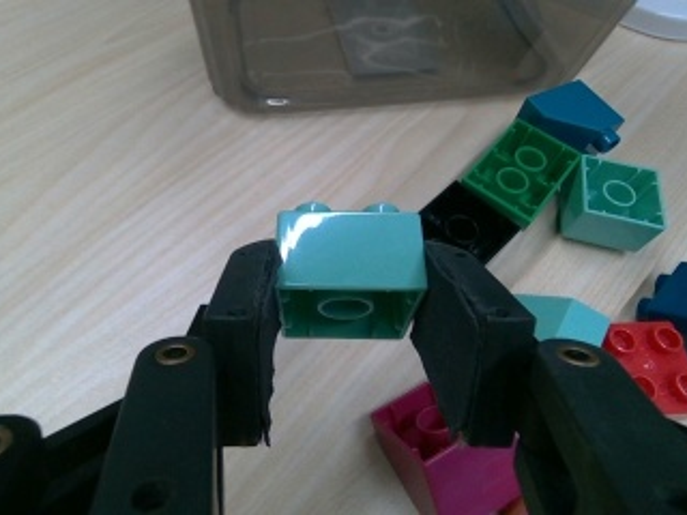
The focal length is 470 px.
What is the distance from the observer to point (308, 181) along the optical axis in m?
0.214

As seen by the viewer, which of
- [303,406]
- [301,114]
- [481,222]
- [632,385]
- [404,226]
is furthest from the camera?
[301,114]

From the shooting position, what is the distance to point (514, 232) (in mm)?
185

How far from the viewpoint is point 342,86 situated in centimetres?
22.4

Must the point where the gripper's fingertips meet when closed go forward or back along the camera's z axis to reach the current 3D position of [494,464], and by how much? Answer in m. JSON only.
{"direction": "forward", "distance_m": 0.025}

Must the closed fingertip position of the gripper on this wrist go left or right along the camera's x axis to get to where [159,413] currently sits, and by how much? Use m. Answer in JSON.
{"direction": "left", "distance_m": 0.025}

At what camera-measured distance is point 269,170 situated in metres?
0.215

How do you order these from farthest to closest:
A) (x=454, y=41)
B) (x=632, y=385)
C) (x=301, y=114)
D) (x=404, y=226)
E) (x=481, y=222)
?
(x=301, y=114)
(x=454, y=41)
(x=481, y=222)
(x=404, y=226)
(x=632, y=385)

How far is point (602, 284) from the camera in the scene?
0.663ft

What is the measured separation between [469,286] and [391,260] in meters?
0.019

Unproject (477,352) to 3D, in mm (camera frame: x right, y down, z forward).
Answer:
(21, 15, 76)

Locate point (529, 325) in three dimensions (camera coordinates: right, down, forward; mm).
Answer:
(29, 11, 75)

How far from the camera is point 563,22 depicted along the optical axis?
8.44 inches

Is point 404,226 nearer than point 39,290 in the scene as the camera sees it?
Yes

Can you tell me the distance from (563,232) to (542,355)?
0.150m

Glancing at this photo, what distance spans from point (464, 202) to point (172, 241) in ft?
0.398

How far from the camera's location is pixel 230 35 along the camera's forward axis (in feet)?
0.607

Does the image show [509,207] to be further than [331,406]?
Yes

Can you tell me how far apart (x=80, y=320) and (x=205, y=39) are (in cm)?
12.8

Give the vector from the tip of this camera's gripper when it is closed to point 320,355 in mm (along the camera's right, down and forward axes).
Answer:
(-10, 30, 60)

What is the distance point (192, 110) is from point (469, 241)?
15.0 centimetres

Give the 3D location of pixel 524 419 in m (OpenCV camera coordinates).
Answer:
(0.029, 0.026, 0.077)

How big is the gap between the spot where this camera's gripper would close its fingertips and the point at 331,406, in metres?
0.069

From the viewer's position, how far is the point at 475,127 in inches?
9.54

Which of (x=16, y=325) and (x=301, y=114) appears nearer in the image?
(x=16, y=325)

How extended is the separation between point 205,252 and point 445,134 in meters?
0.133

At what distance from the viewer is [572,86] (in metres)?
0.218
